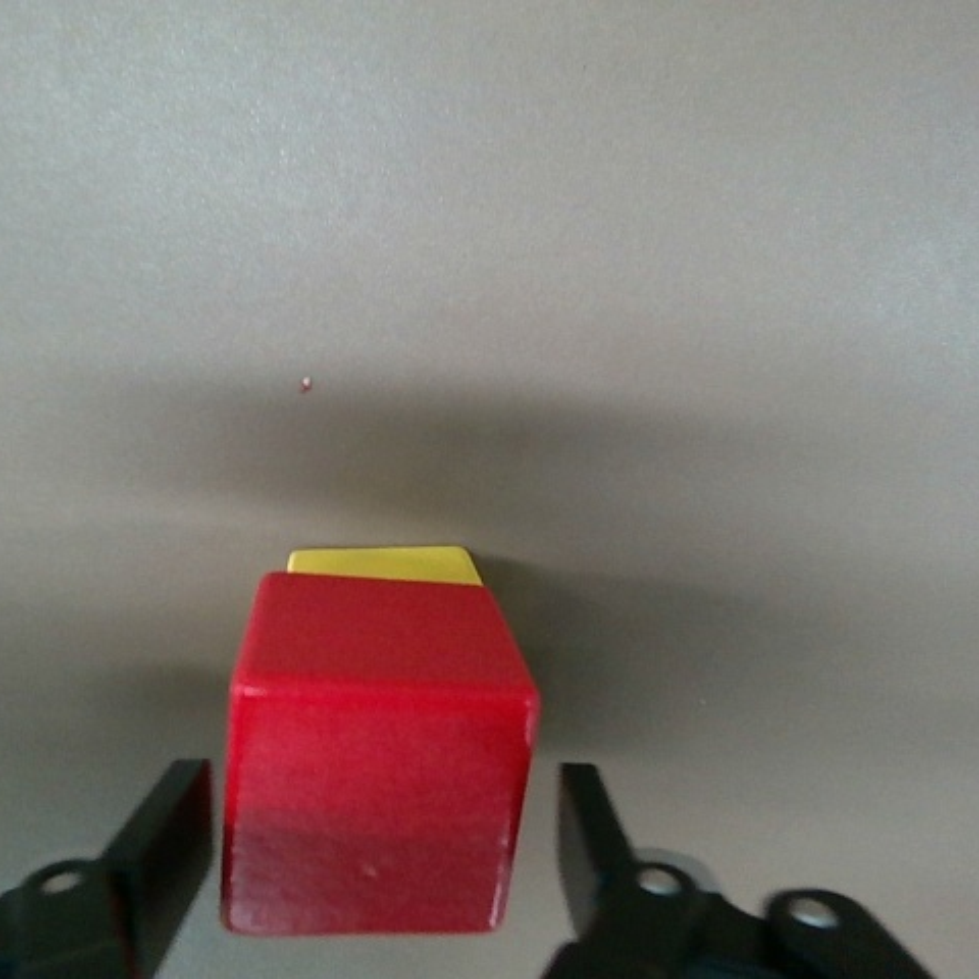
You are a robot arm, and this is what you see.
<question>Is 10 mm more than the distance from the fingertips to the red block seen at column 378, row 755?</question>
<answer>No.</answer>
